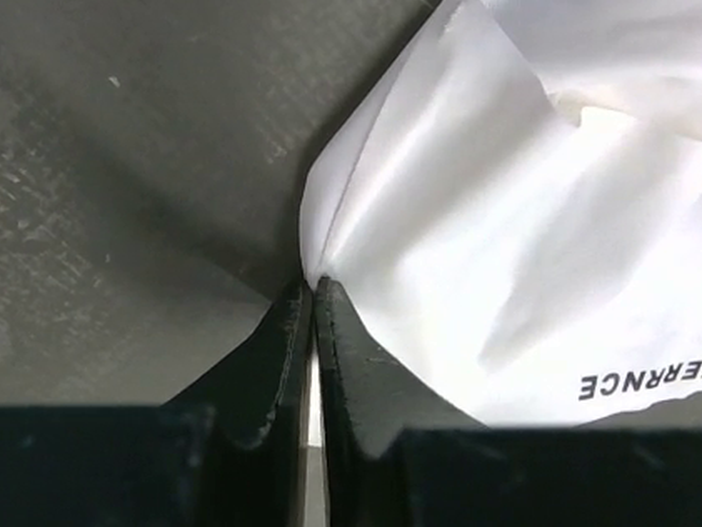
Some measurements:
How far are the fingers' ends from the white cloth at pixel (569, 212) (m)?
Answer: I estimate 0.064 m.
